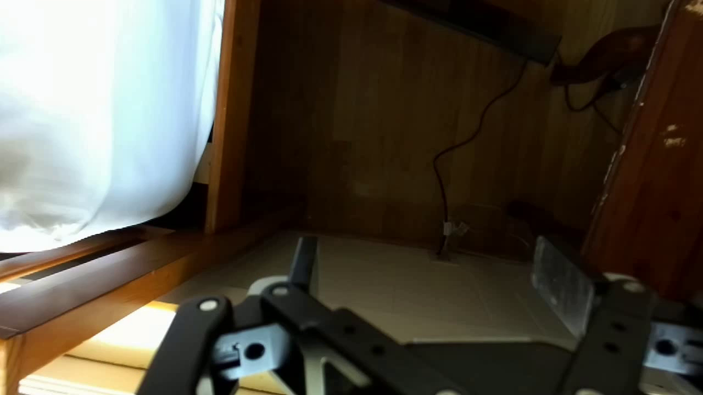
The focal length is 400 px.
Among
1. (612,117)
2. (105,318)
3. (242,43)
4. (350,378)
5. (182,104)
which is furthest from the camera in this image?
(612,117)

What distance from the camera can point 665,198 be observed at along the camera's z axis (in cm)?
60.0

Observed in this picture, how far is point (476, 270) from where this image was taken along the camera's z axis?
3.343 ft

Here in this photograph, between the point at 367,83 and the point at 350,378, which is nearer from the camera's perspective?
the point at 350,378

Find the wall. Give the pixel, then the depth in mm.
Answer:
(373, 175), 1237 mm

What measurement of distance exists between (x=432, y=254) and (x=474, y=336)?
0.560 meters

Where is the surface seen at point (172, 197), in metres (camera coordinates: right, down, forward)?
(-0.275, -0.003, 0.610)

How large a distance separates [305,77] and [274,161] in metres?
0.275

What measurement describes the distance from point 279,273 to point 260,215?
15.4 centimetres

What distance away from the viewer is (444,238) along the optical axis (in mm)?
1184

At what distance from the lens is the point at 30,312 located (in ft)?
1.073

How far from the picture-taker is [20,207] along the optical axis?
15.92 inches

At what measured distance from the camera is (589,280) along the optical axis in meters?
0.126

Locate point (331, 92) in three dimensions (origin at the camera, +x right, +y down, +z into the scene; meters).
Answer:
(-0.070, -0.321, 1.210)

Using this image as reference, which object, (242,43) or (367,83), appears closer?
(242,43)

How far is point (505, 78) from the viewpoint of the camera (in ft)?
3.754

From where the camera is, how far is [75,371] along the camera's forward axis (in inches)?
19.92

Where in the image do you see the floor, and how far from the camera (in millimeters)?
[373, 120], 1209 millimeters

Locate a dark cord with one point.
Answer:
(480, 124)

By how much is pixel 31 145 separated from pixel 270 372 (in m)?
0.423
